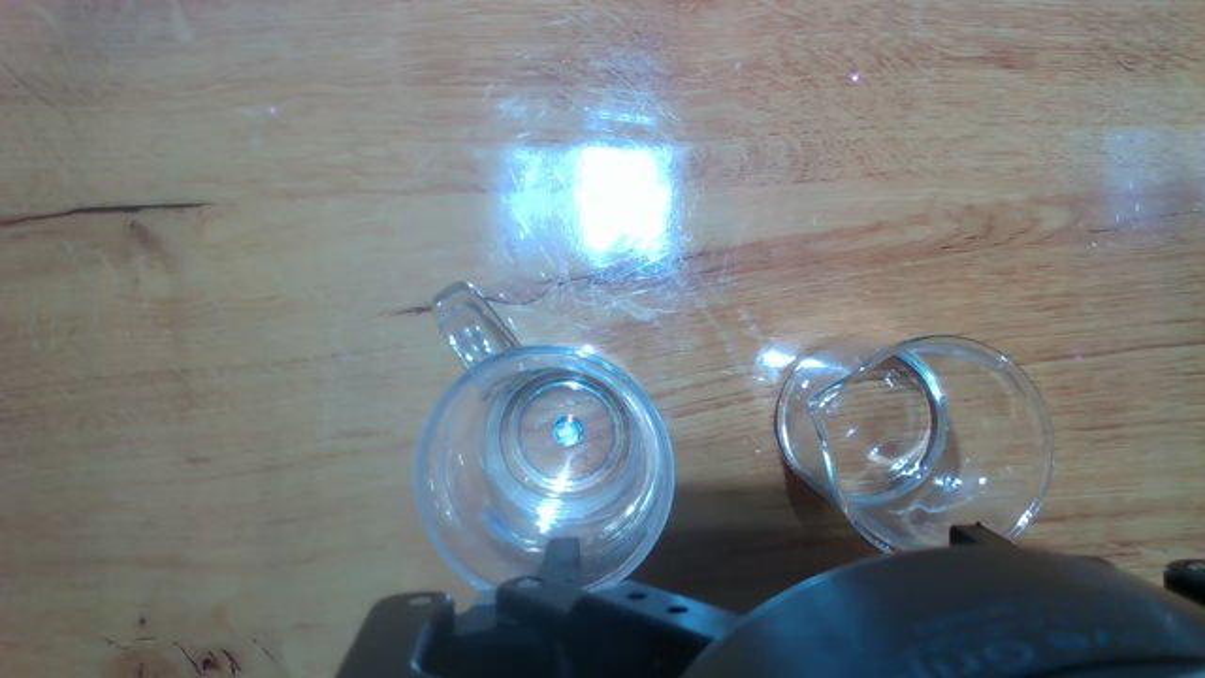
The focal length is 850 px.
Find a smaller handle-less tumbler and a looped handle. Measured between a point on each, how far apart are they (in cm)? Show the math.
Smaller handle-less tumbler: at (910, 420), depth ≈ 42.4 cm
Looped handle: at (479, 336), depth ≈ 42.5 cm
Gap across the image ≈ 21.9 cm
Depth gap = 42.5 − 42.4 = 0.1 cm
Distance = √(gap across the image² + depth gap²) = √(21.9² + 0.1²) = 21.9 cm
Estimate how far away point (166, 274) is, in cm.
42.7
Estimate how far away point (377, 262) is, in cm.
42.6
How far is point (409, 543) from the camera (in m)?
0.43
